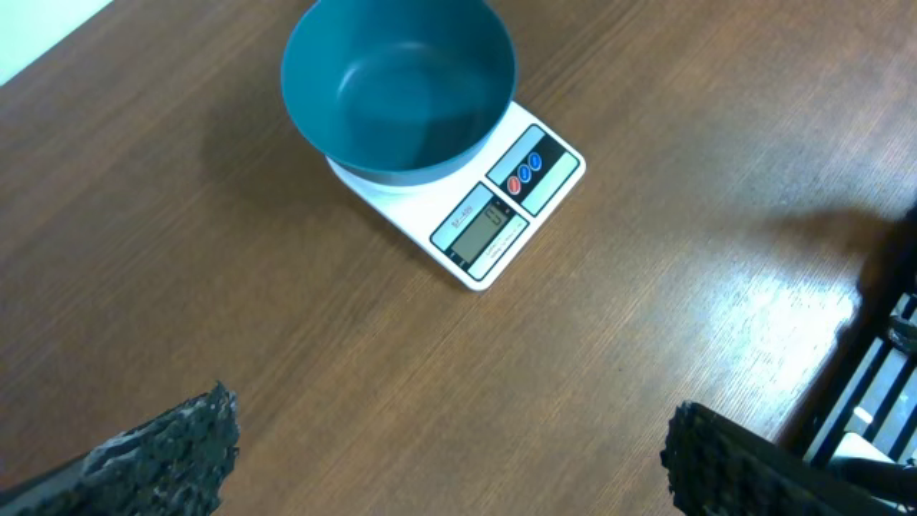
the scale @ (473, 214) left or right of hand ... right
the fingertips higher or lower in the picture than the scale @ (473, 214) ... lower
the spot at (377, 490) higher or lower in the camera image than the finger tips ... lower
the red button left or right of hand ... right
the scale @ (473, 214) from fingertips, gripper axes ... 1.1 cm to the right, 6.6 cm down, 29.5 cm forward
